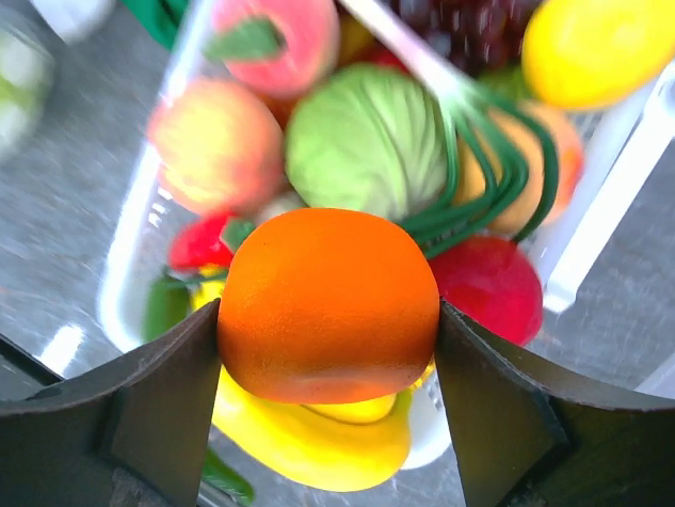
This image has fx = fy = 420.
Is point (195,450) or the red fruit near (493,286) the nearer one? point (195,450)
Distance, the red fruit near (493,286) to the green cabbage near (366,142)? about 100 millimetres
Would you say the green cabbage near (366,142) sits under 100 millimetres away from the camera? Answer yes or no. no
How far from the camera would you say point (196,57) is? about 254 millimetres
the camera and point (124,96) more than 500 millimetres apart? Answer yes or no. no
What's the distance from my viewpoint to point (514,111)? about 210 millimetres
